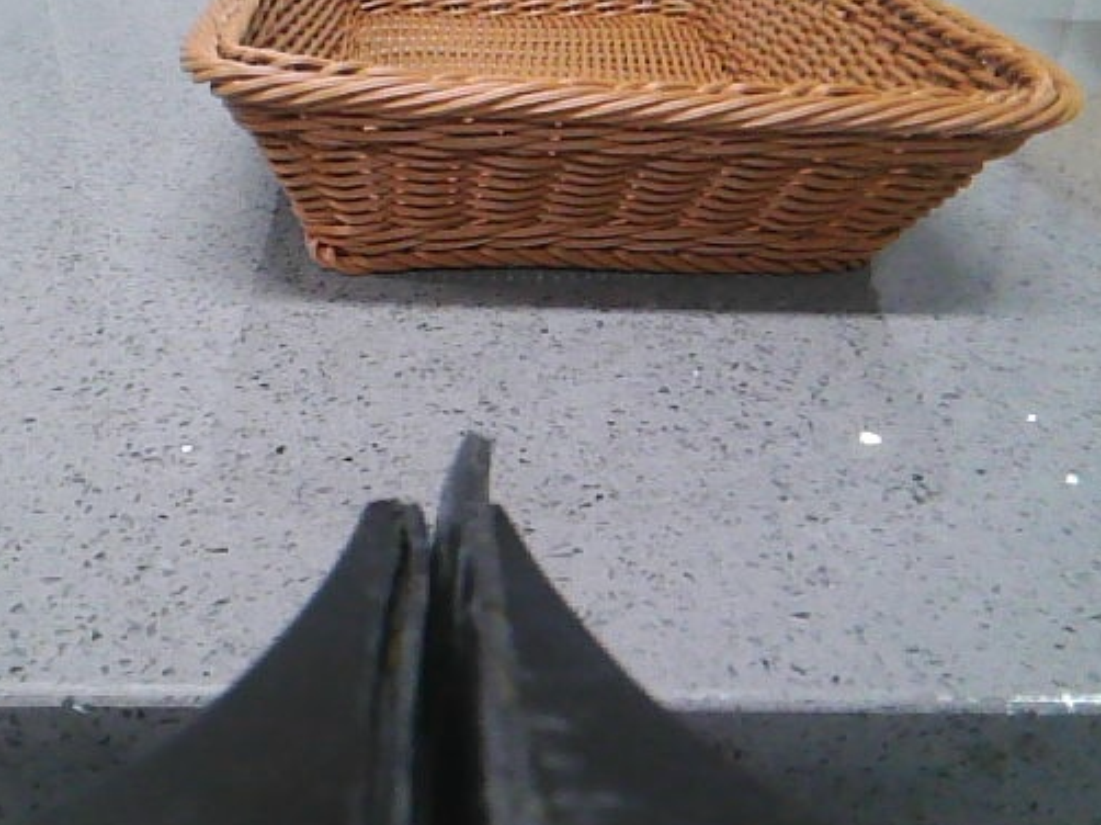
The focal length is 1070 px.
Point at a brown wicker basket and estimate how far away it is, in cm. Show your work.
Position in the image: (479, 77)
Endpoints: (196, 80), (1069, 80)
Apparent span = 1069 - 196 = 873 px
Real span: about 23.0 cm
Distance = focal length * real span / apparent span = 1070 * 23.0 / 873 = 28.2 cm
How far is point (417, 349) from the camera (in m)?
0.284
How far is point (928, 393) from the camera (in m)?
0.275
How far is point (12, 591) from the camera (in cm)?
20.2
